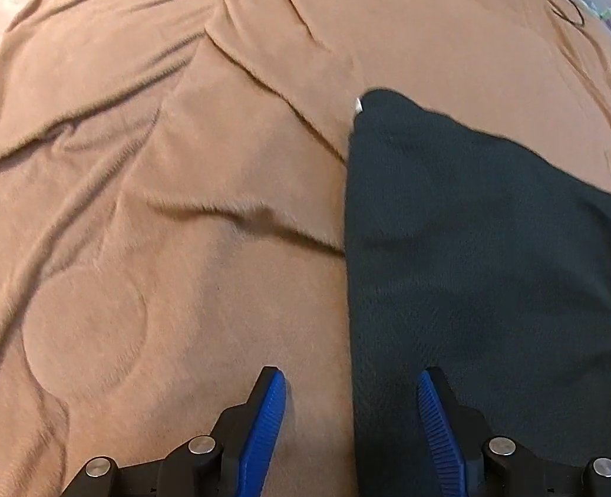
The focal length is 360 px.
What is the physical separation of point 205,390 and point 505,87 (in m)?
0.31

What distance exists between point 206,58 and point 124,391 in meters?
0.18

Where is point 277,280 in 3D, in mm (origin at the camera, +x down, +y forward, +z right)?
(12, 137, -11)

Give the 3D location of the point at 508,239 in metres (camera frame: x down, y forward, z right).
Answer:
(-0.006, 0.158, 0.099)

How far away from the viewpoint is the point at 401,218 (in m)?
0.15

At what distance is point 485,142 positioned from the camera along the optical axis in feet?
0.61

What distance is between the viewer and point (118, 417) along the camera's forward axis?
103mm

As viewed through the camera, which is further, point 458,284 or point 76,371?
point 458,284

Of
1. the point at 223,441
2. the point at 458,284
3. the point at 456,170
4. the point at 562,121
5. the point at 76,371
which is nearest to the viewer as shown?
the point at 223,441

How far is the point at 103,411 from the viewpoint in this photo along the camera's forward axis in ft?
0.34

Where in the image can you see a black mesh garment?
[493,285]

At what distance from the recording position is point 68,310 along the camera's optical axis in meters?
0.12

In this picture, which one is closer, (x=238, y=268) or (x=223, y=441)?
(x=223, y=441)

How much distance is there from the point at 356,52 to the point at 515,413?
0.749 feet

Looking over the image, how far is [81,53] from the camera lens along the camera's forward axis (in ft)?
0.56

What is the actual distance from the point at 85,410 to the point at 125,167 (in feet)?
0.33

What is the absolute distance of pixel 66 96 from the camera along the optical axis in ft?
0.49

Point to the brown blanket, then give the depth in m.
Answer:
[110, 167], 0.143 m

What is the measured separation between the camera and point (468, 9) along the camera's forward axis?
300 mm
